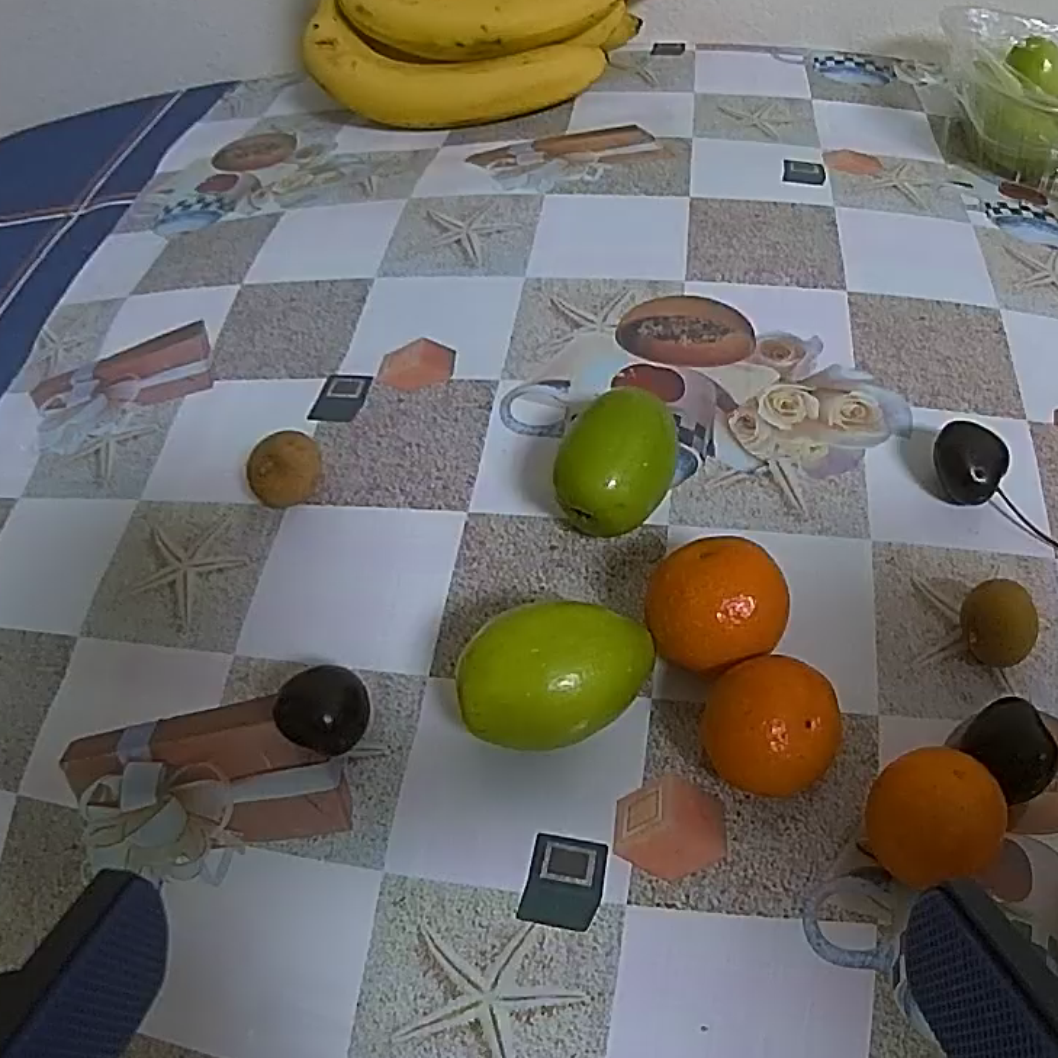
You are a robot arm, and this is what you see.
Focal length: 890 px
- Which direction, left or right from the camera's perspective, does the small dark round fruit at (322, 706) travel if someone pushes it directly away from the green apple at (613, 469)?
- left
- If the green mango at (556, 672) and the small dark round fruit at (322, 706) were accidentally swapped, on which side of the green mango would the small dark round fruit at (322, 706) then be, left or right?
- right
- Trimming the image upward from its lower edge, which of the green apple or the green mango is the last to be trimmed off?
- the green apple
